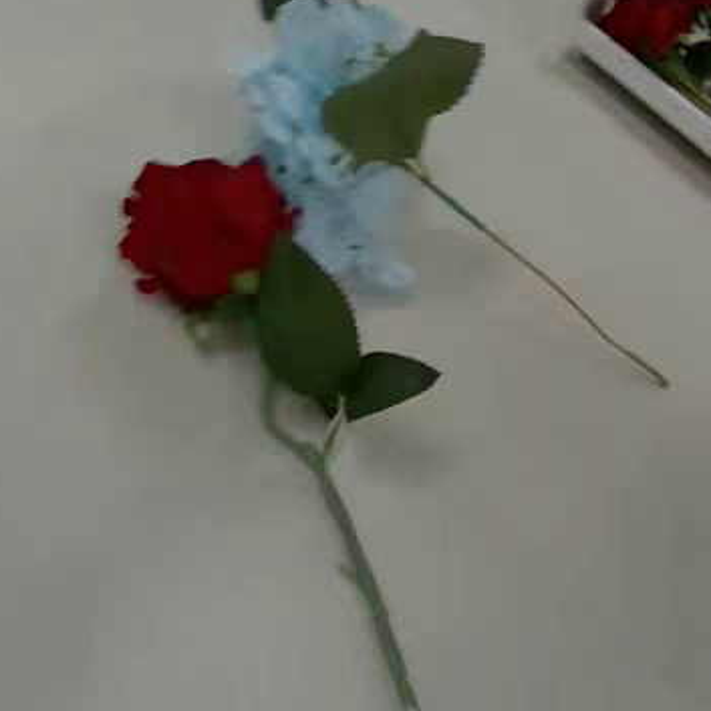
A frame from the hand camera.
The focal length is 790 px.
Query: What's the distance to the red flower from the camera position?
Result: About 33.3 centimetres.
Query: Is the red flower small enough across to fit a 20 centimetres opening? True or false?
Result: True.
